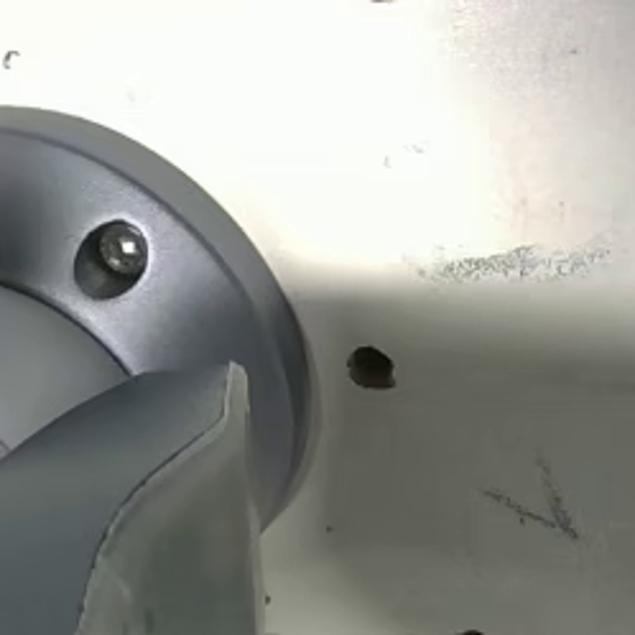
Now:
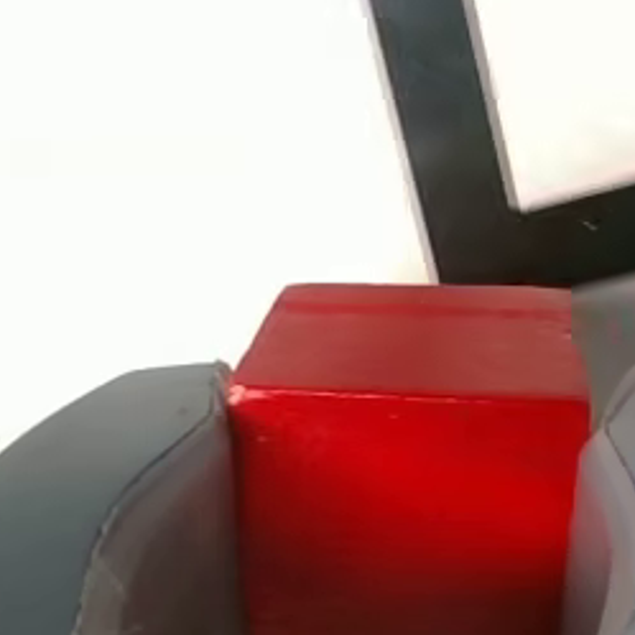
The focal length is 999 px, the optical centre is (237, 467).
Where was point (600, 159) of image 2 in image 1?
out of view
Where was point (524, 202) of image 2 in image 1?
out of view
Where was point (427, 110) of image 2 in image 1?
out of view
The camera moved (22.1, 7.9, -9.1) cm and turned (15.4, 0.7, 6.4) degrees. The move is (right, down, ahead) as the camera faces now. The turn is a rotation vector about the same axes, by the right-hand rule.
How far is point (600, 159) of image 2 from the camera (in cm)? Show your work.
In image 1: out of view, so can't triangulate
Depth ≈ 18.3 cm
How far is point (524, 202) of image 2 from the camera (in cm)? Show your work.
In image 1: out of view, so can't triangulate
Depth ≈ 19.0 cm
